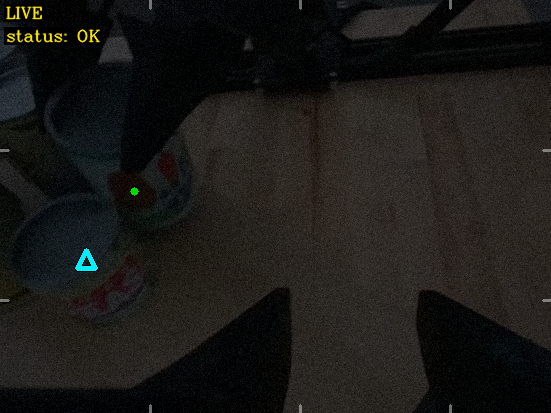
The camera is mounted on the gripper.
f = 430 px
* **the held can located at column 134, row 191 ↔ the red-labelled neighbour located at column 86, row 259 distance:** 0.04 m
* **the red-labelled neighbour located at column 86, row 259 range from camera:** 0.23 m
